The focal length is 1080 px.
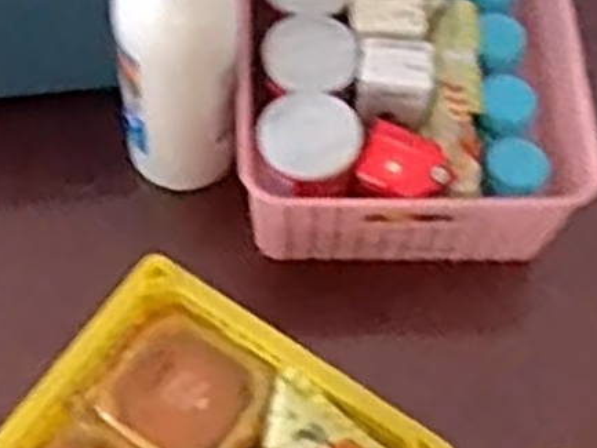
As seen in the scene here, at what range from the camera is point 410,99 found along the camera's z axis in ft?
2.419

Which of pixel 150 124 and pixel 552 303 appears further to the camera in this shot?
pixel 552 303

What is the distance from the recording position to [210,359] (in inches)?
26.14

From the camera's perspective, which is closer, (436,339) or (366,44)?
(366,44)

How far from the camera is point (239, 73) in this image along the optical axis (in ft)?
2.366

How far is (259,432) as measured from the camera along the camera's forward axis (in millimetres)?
645

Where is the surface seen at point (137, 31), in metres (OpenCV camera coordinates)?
(-0.102, -0.122, 0.675)

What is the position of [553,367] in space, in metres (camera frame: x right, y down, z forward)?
(0.211, 0.119, 0.920)

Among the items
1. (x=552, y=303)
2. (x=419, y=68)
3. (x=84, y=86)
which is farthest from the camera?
(x=552, y=303)

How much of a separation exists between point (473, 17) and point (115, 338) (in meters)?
0.354

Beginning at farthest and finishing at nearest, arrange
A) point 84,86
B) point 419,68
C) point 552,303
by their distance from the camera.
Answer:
1. point 552,303
2. point 84,86
3. point 419,68

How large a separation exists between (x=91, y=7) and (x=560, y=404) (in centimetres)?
50.2

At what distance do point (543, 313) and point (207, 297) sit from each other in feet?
1.179

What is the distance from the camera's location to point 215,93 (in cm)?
73.4

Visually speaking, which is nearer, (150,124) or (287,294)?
(150,124)

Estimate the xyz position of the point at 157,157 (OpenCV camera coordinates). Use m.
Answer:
(-0.102, -0.048, 0.778)

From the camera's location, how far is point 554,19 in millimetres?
783

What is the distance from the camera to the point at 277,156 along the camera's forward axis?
0.694 m

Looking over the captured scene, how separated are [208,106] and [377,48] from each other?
4.76 inches

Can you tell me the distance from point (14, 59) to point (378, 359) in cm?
38.4

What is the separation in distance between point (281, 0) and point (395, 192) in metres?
0.159

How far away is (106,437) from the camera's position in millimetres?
640

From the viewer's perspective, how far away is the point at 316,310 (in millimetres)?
911
